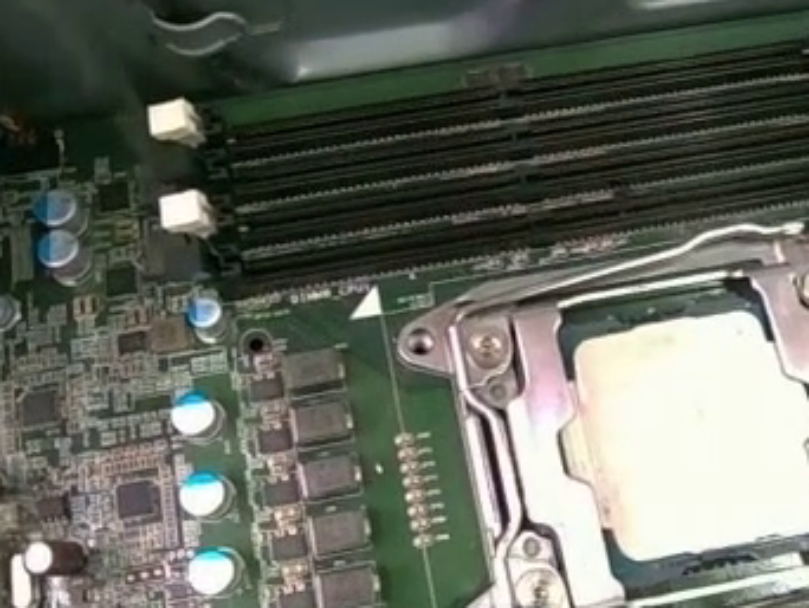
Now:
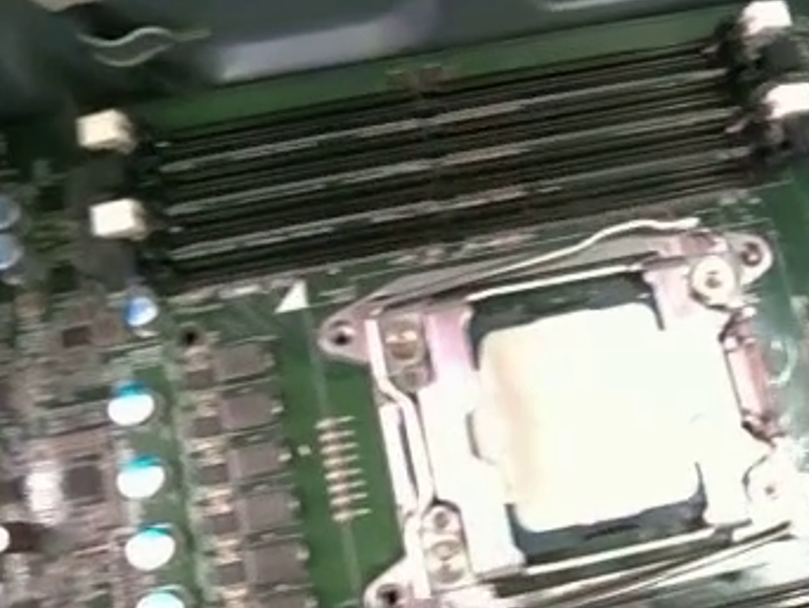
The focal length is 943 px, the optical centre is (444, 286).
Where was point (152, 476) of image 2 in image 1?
[213, 494]
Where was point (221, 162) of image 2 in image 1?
[293, 158]
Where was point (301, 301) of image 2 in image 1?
[376, 307]
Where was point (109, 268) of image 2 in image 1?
[172, 267]
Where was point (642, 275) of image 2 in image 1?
[745, 283]
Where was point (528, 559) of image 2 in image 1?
[630, 591]
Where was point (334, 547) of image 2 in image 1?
[412, 576]
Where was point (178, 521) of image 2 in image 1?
[240, 545]
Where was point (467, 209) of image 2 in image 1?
[555, 211]
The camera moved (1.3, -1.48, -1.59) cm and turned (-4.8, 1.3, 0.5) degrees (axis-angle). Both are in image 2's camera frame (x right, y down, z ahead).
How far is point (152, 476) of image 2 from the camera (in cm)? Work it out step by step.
Match in image 1: (213, 494)
Lens distortion: small
Corrected for the turn = (213, 494) rotated by (4.8, -1.3, -0.5) degrees = (195, 415)
Parallax in y = 415 − 476 = -61 px
Pixels from centre = 415 − 286 = 129 px
Depth = (focal length × move down − pixels from centre × move ahead) ÷ parallax = (943 × (-1.48) − 129 × (-1.59)) ÷ (-61) = (-1395.64 − (-205.11)) ÷ (-61) = -1190.53 ÷ (-61) = 19.5 cm
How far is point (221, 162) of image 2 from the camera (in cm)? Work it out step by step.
Match in image 1: (293, 158)
Lens distortion: small
Corrected for the turn = (293, 158) rotated by (4.8, -1.3, -0.5) degrees = (267, 77)
Parallax in y = 77 − 162 = -85 px
Pixels from centre = 77 − 286 = -209 px
Depth = (focal length × move down − pixels from centre × move ahead) ÷ parallax = (943 × (-1.48) − (-209) × (-1.59)) ÷ (-85) = (-1395.64 − 332.31) ÷ (-85) = -1727.95 ÷ (-85) = 20.3 cm
